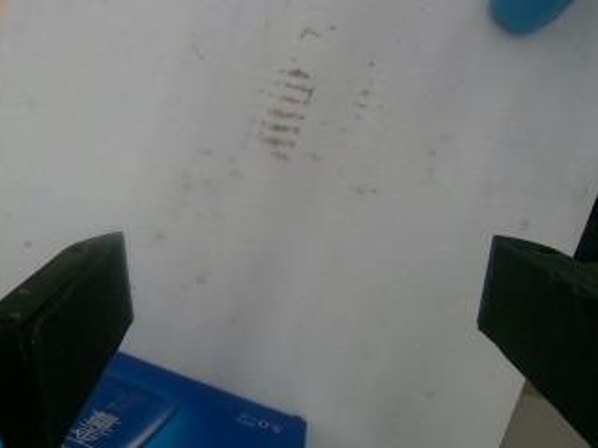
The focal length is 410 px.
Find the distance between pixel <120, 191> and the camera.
around 0.327 meters
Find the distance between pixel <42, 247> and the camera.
around 0.329 meters
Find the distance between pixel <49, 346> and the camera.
around 0.060 meters
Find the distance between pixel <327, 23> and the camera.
around 0.322 meters
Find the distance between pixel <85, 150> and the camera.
around 0.327 meters
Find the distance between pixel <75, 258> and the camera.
around 0.076 meters
